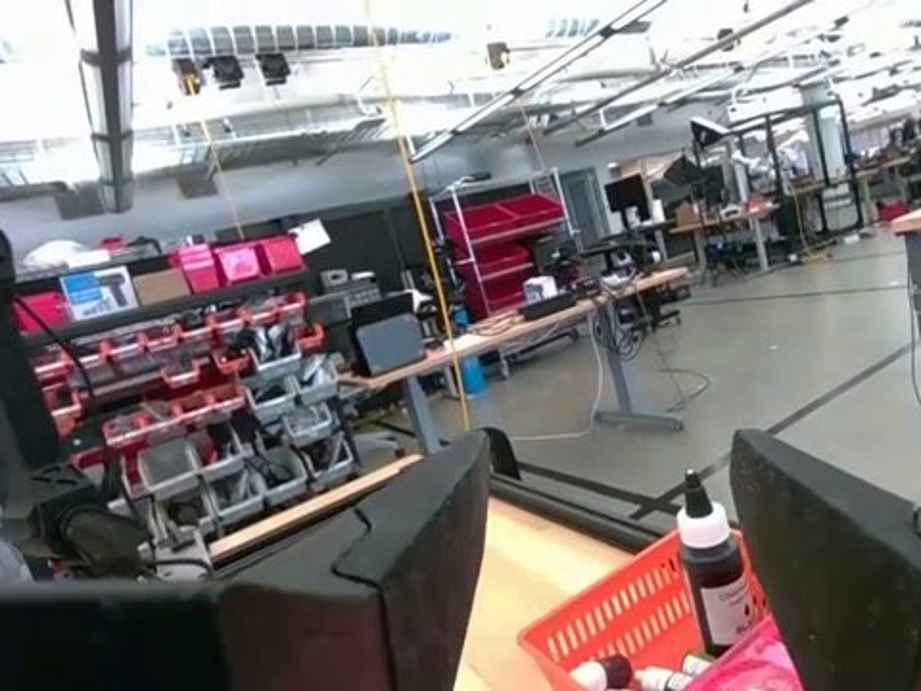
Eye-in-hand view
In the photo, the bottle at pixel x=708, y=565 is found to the right of the gripper.
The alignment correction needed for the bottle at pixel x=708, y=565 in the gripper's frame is 7.7cm to the right and 17.2cm down.
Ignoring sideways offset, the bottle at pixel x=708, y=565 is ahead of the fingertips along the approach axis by 17.8cm.
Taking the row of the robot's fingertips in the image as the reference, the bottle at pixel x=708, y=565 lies below it.
